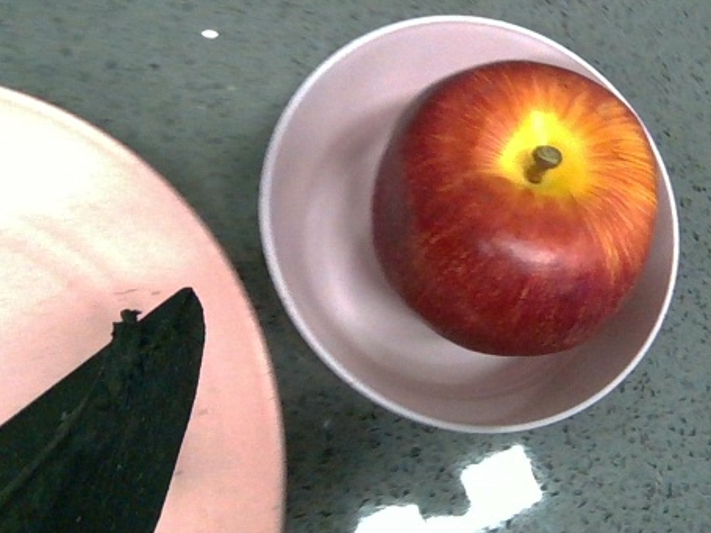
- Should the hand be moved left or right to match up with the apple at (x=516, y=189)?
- Right.
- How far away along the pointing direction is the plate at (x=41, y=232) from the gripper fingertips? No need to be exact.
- 7 cm.
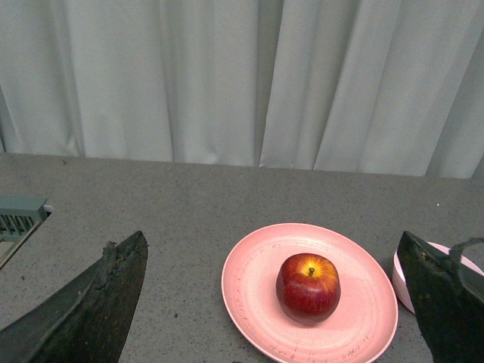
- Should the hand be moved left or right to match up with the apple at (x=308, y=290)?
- Right.
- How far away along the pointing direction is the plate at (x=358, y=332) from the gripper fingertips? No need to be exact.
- 15 cm.
